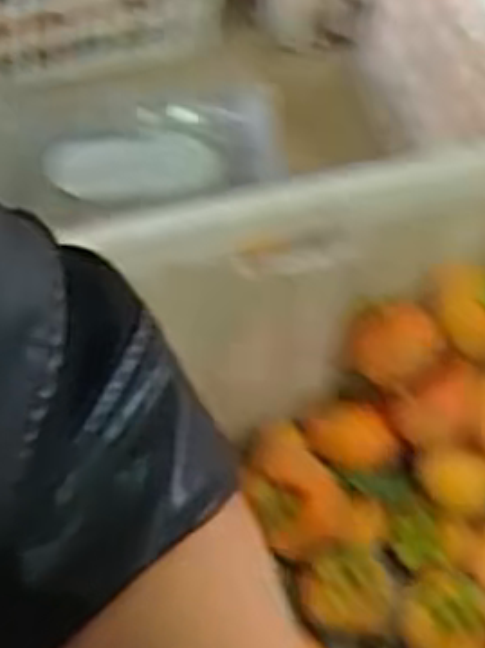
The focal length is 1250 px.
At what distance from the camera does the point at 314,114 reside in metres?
1.205

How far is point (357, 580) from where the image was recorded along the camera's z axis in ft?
2.763

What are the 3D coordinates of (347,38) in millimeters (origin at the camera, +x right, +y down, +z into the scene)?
(109, -296, 1283)

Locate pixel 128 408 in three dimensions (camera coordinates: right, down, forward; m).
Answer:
(-0.034, 0.025, 0.379)

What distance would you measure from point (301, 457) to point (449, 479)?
10.0 cm

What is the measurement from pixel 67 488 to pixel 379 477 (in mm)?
536

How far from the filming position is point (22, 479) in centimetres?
34.3

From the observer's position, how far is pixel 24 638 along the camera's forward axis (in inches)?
16.01

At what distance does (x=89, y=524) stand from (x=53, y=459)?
2.7 centimetres

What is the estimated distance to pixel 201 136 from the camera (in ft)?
3.574

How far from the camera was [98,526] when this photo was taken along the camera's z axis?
1.227ft

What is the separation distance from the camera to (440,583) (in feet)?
2.733

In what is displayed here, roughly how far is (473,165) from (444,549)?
0.873ft

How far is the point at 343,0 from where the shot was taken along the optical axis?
1261 millimetres

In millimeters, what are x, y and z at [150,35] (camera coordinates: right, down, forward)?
(-89, -279, 1190)

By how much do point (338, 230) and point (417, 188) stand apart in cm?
5.5

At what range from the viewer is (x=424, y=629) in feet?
2.692
